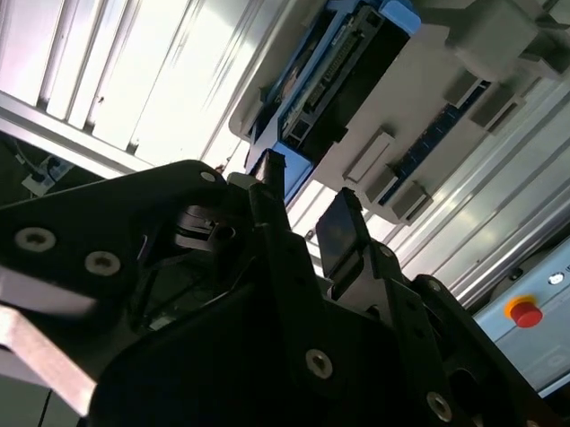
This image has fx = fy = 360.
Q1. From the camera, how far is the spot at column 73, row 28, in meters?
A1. roughly 0.274 meters

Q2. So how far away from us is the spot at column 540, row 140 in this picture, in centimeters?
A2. roughly 34.4 centimeters

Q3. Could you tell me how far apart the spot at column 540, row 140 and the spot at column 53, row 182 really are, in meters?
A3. roughly 1.348 meters

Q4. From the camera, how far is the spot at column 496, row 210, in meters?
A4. roughly 0.385 meters

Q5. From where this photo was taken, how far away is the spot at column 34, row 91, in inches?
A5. roughly 11.7 inches

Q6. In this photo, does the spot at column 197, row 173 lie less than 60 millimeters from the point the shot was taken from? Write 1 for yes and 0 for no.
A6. 0

